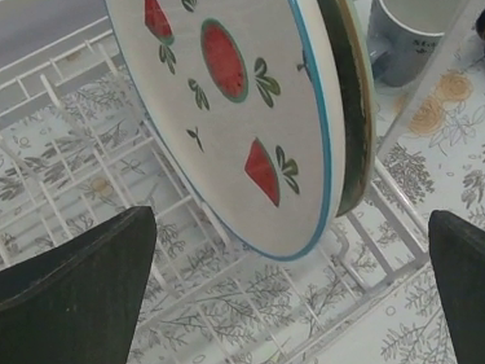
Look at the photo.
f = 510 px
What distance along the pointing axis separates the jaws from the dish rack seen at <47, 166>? About 14.8 centimetres
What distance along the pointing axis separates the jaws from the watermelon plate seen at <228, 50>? About 9.5 centimetres
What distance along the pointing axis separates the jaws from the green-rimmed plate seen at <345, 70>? About 3.8 centimetres
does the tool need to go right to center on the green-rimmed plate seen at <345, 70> Yes
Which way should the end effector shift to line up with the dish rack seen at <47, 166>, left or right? Left
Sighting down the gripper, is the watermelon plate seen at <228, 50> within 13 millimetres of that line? No
